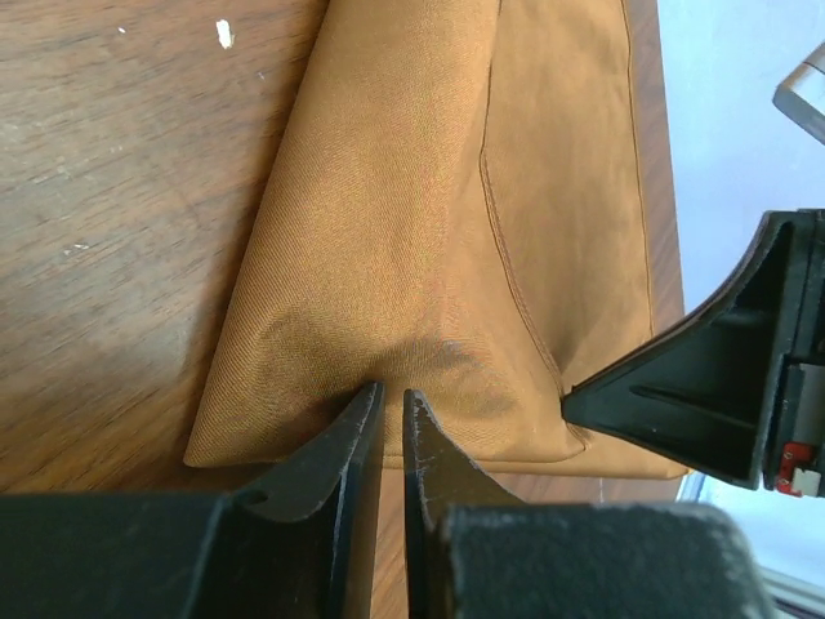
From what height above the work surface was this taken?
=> 11.4 cm
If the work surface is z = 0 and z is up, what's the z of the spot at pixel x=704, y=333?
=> 7.5 cm
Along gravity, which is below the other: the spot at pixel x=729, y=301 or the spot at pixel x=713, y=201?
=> The spot at pixel x=713, y=201
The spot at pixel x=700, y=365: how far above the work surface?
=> 7.4 cm
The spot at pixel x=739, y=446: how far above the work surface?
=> 8.9 cm
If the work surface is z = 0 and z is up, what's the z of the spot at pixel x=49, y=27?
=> 0.0 cm
